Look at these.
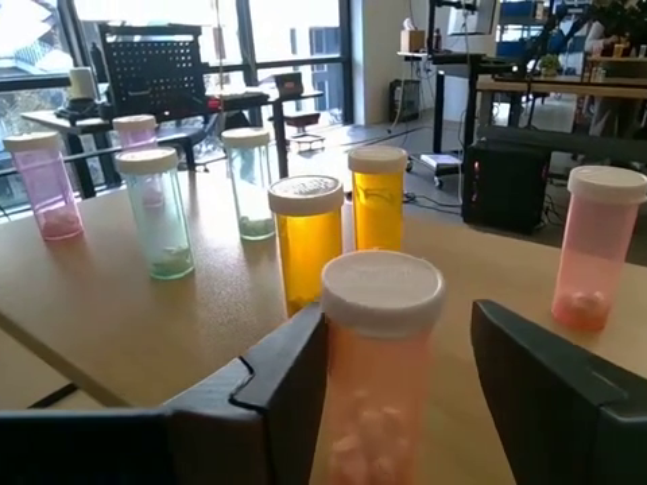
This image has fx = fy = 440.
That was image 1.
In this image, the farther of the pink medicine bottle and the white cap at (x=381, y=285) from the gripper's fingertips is the pink medicine bottle.
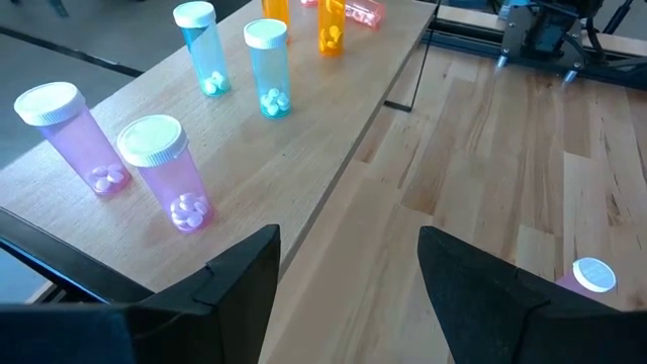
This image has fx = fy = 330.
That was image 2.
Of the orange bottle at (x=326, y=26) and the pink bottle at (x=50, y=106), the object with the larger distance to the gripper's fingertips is the orange bottle.
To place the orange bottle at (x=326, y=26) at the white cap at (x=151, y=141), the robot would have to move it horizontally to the left in the image.
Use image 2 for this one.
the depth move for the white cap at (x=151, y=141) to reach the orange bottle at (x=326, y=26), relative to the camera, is farther
